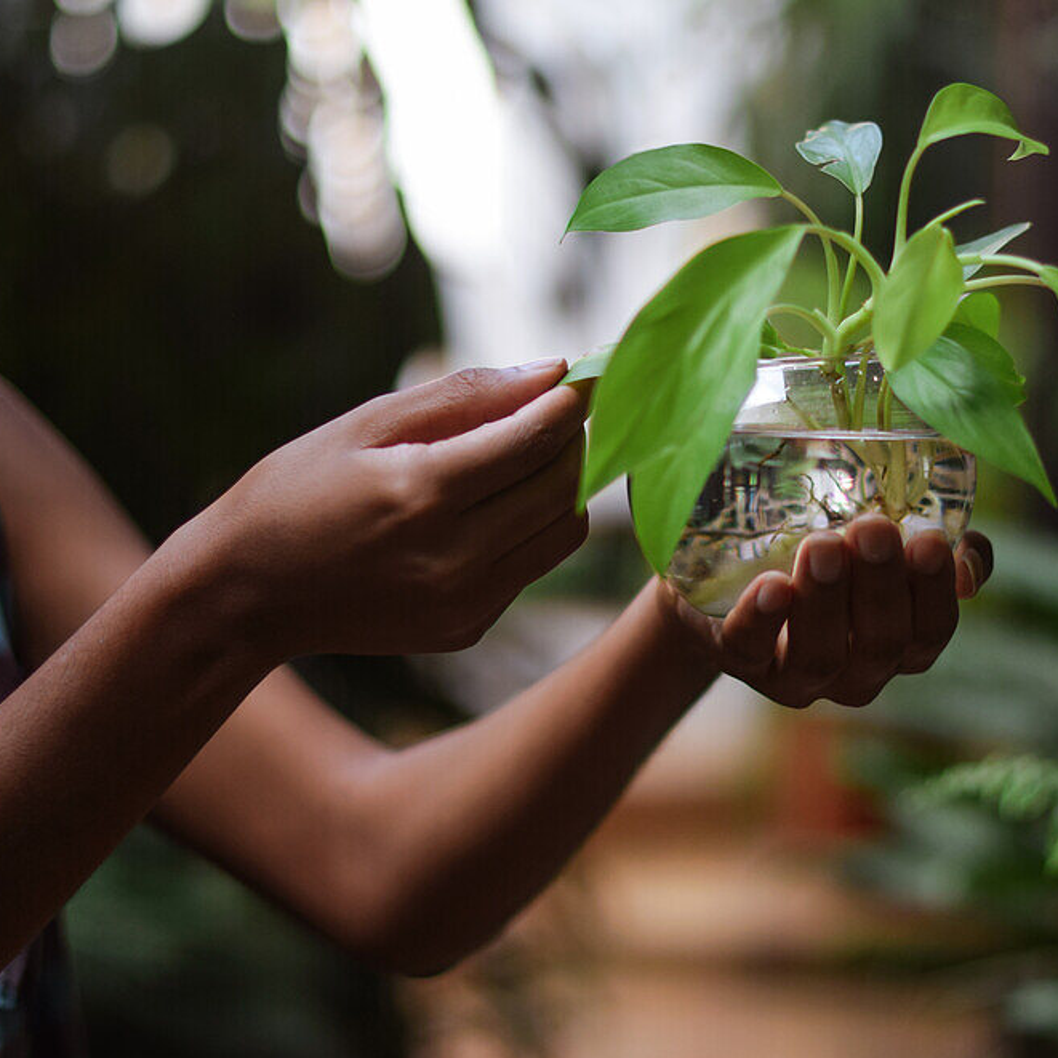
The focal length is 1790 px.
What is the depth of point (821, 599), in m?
0.63
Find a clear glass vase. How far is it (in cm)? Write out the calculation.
Location: (815, 474)
Edge pixels: (665, 573), (925, 424)
Span in the image = √((925 - 665)² + (573 - 424)²) = 300 px
Physical span ≈ 10.9 cm
Depth = focal length × physical span / span in the image = 1790 × 10.9 / 300 = 65.0 cm
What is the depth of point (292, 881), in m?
0.86
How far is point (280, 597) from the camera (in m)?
0.62
